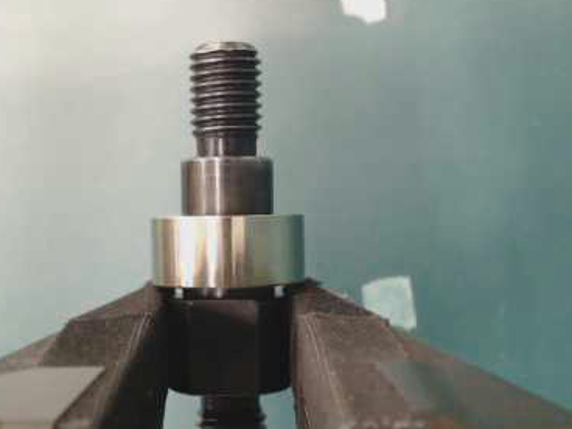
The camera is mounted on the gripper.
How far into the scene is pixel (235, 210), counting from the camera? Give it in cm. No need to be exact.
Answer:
15
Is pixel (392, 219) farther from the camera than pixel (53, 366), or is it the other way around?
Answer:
pixel (392, 219)
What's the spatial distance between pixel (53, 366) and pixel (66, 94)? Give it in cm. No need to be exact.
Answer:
17
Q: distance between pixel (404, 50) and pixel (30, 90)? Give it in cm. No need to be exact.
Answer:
10
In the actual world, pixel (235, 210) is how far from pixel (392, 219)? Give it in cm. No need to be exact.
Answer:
9
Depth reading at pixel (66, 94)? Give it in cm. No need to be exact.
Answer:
27
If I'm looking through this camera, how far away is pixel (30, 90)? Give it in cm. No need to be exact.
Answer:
27
